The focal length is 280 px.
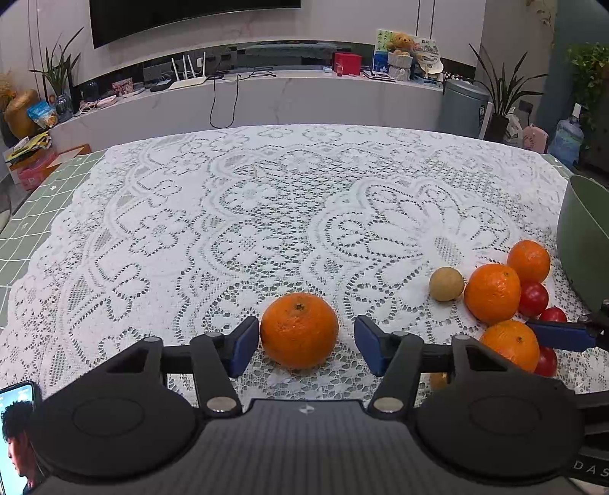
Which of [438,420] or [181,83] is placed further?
[181,83]

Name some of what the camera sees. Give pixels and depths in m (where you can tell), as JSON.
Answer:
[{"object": "lace tablecloth", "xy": [227, 213]}, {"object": "lone orange", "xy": [299, 330], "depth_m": 0.141}]

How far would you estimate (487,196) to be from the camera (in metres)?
0.305

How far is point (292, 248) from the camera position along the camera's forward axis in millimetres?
232

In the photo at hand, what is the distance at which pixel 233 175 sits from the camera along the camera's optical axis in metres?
0.314

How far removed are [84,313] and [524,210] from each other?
496mm

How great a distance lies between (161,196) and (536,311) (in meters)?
0.384

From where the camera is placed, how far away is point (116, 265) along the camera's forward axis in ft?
0.700

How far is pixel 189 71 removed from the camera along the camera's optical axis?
1258 mm

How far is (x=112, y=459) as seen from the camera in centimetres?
3.5

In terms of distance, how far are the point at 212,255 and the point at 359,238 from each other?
0.125 m

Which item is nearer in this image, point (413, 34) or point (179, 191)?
point (179, 191)

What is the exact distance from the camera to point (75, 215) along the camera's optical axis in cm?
26.9

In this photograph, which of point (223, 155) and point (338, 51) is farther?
point (338, 51)

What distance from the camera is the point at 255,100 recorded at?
128.1cm

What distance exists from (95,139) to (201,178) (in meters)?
1.604

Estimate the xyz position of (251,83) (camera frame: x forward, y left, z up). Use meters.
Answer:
(1.211, 0.273, 0.853)

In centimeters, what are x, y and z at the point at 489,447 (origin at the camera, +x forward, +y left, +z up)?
(3.9, -3.8, -4.0)
